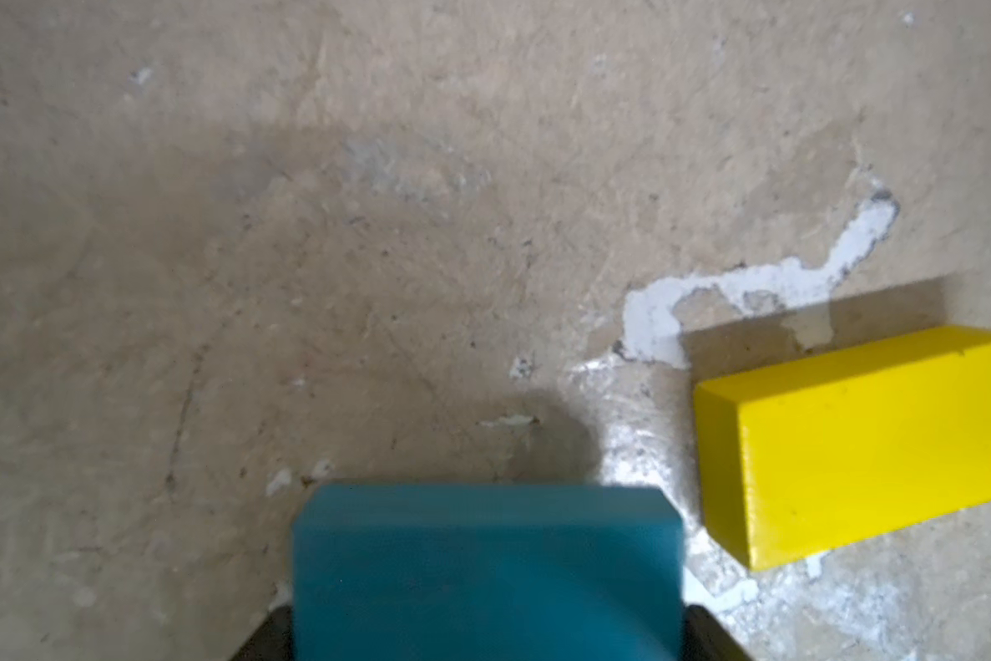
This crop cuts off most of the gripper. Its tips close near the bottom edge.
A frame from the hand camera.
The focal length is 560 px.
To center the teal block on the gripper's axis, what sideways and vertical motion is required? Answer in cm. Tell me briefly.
Shift 0.3 cm left and 1.6 cm up.
